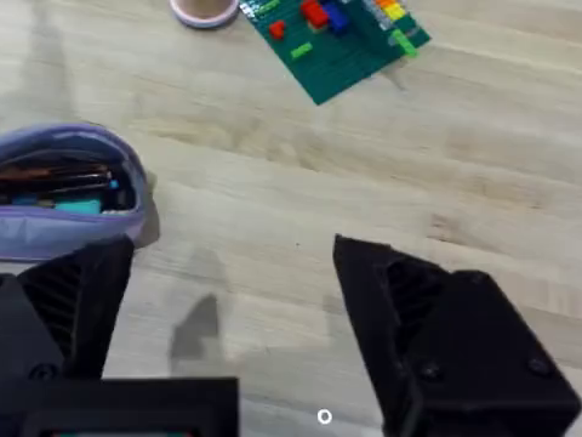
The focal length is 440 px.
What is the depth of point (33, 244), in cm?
35.2
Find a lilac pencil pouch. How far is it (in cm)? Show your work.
Location: (20, 232)
Edge pixels: (1, 137), (29, 260)
Apparent size = √((29 − 1)² + (260 − 137)²) = 126 px
Physical size ≈ 10.4 cm
Depth = focal length × physical size ÷ apparent size = 440 × 10.4 ÷ 126 = 36.3 cm
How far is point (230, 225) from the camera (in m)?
0.433
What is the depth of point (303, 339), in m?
0.403
